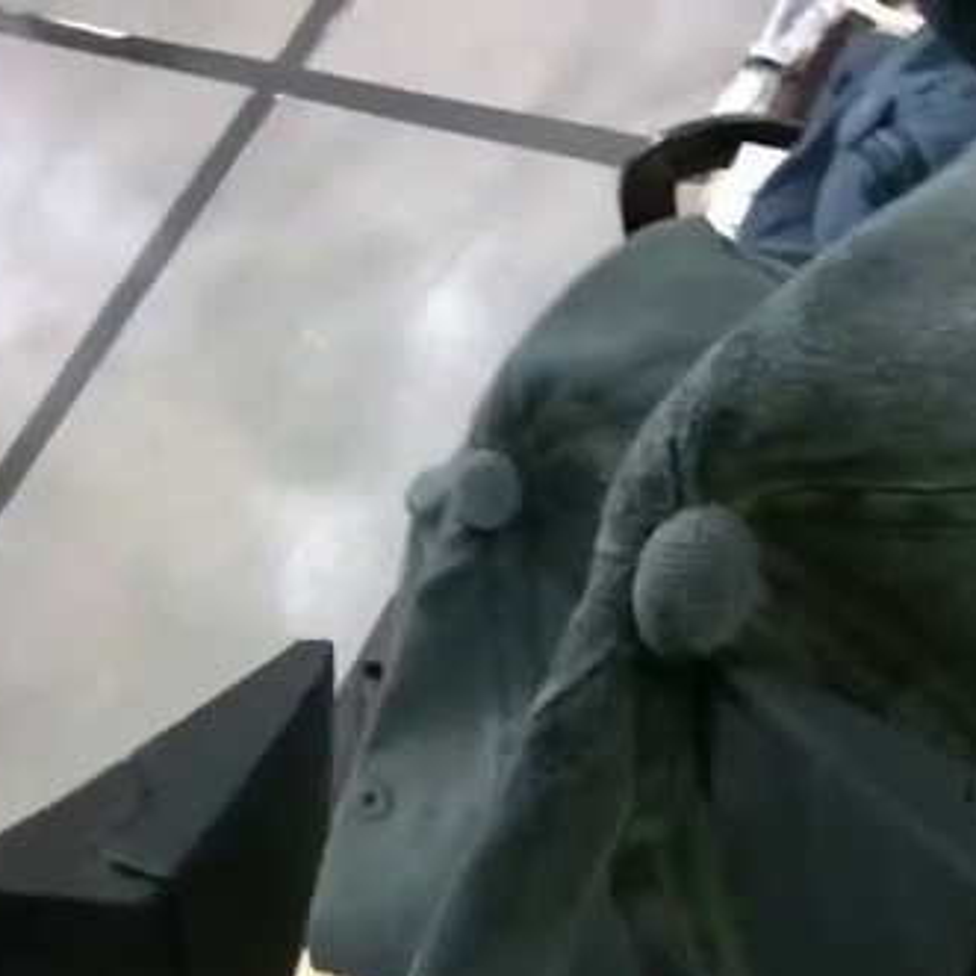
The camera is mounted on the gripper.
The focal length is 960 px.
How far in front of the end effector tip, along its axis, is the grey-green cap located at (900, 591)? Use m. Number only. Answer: 0.005
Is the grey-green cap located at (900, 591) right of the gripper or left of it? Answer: right
